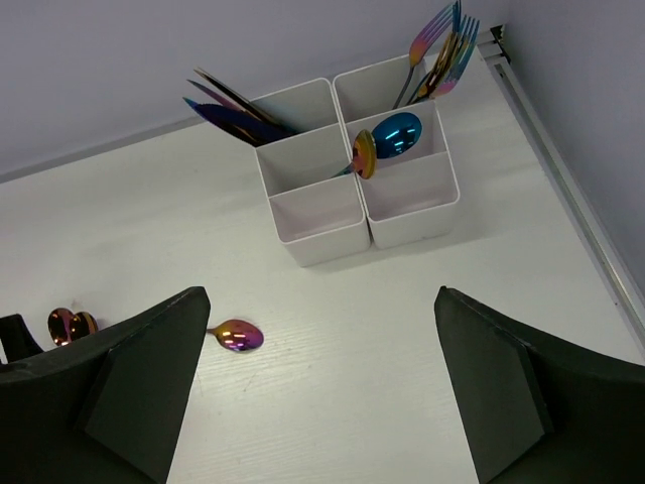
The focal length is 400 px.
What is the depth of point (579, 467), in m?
0.067
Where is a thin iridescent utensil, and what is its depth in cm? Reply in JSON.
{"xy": [437, 25], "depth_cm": 37.1}
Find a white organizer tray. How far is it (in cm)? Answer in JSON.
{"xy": [408, 202], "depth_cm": 46.5}
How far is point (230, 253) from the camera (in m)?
0.505
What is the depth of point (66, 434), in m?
0.069
